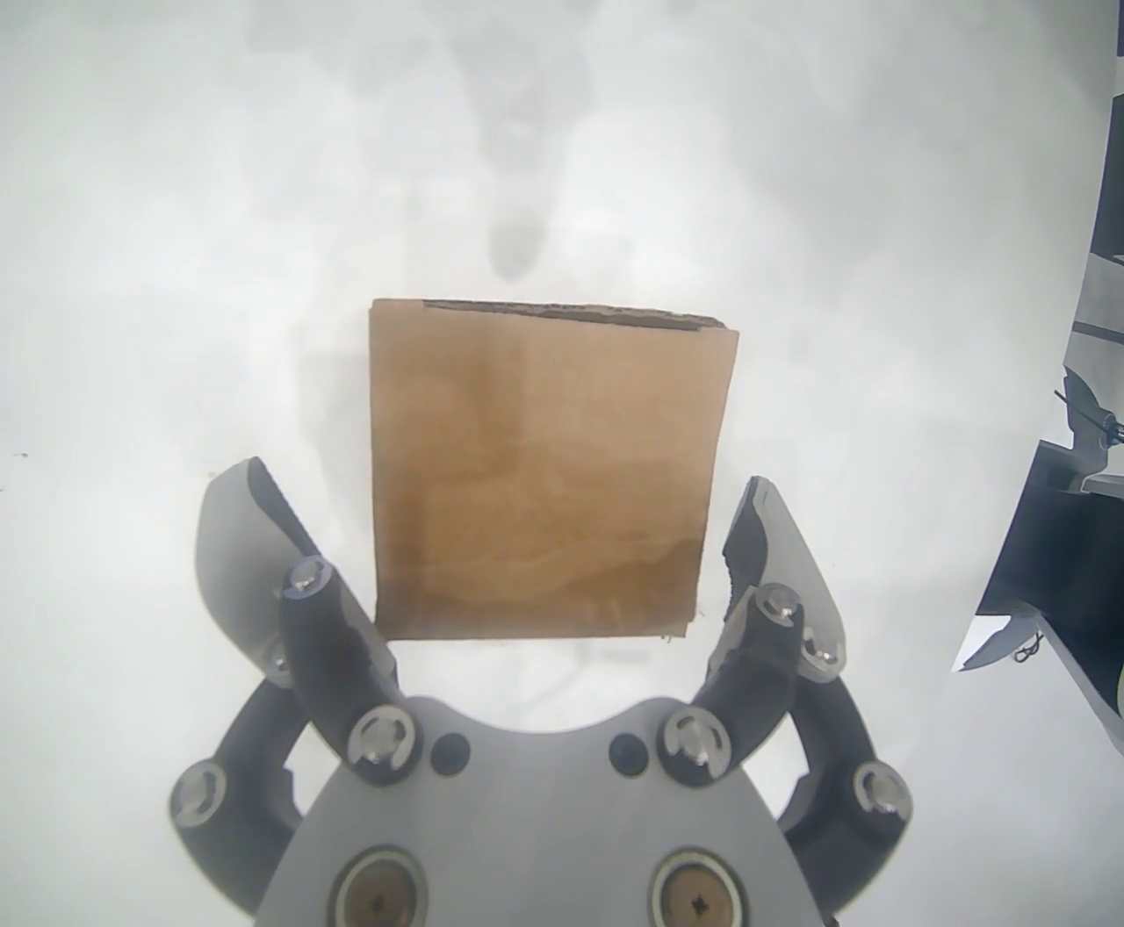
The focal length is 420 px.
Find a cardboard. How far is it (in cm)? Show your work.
Position in the image: (544, 449)
Edge pixels: (373, 469), (712, 469)
Span in the image = 712 − 373 = 339 px
True span ≈ 7.8 cm
Distance = focal length × true span ÷ span in the image = 420 × 7.8 ÷ 339 = 9.7 cm
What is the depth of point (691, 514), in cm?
10.4
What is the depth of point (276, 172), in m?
0.146
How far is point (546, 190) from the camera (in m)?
0.161
